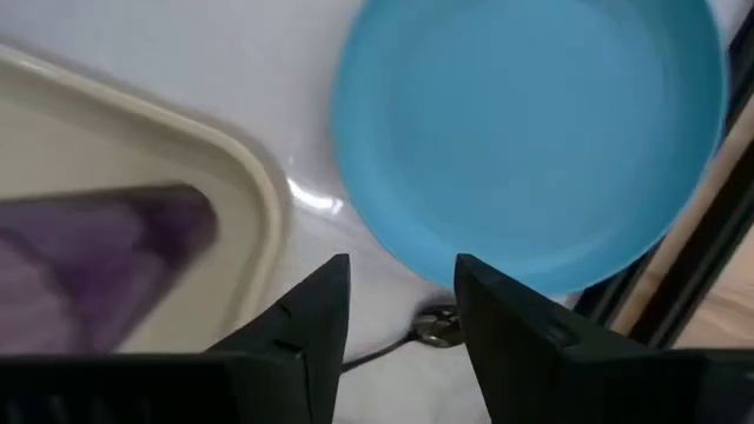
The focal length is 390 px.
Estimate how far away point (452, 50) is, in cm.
26.7
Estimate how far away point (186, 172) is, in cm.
27.7
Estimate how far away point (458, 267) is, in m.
0.103
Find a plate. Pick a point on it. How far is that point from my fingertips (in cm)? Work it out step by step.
Where the fingertips would meet: pixel (414, 277), depth ~ 10.9 cm
Plate: pixel (531, 130), depth ~ 27.9 cm
Ahead = object depth - fingertip depth = 27.9 - 10.9 = 17.0 cm
Right of the fingertips ~ 10.3 cm
Down from the fingertips ~ -7.9 cm
Straight-line distance = sqrt(ahead**2 + right**2 + down**2) = sqrt(17.0**2 + 10.3**2 + (-7.9)**2) = 21.4 cm
